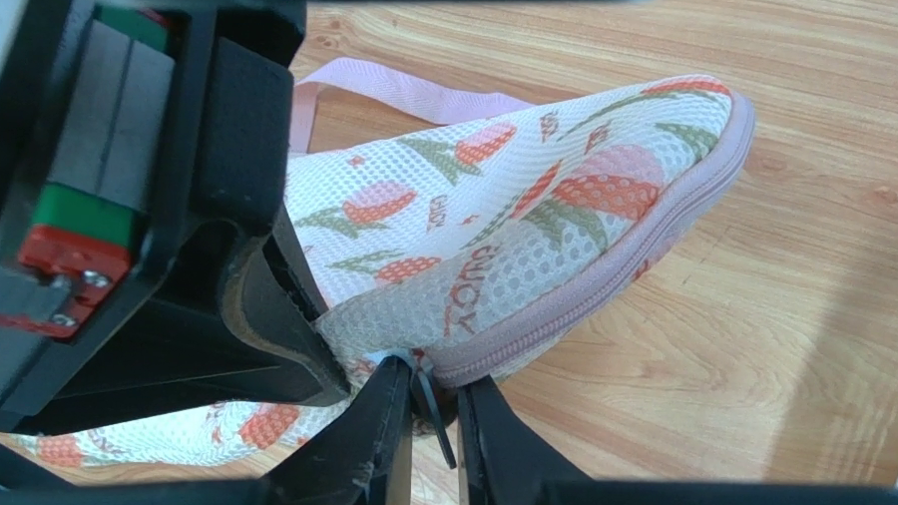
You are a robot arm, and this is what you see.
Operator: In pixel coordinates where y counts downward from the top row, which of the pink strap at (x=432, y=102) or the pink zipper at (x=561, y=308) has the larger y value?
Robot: the pink zipper
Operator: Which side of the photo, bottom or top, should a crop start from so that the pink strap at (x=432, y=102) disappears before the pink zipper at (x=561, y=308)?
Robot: top
